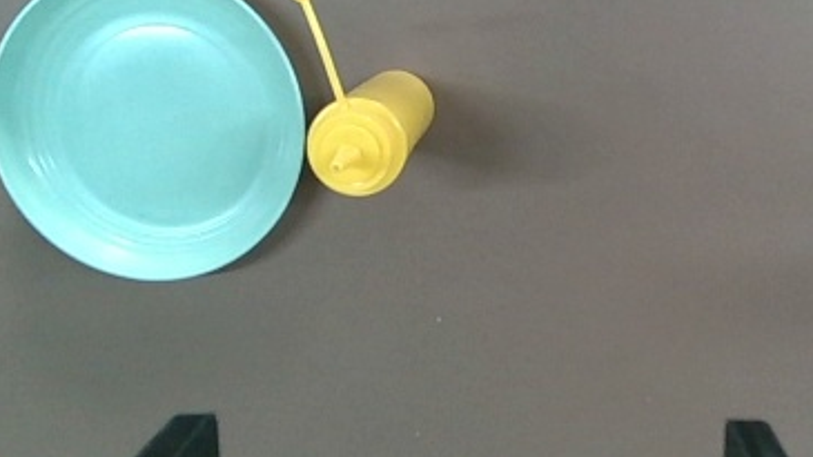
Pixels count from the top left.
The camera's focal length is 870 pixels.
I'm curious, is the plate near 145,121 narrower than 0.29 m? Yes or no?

yes

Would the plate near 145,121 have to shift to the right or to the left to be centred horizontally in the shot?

right

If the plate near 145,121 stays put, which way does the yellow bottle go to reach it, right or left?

left

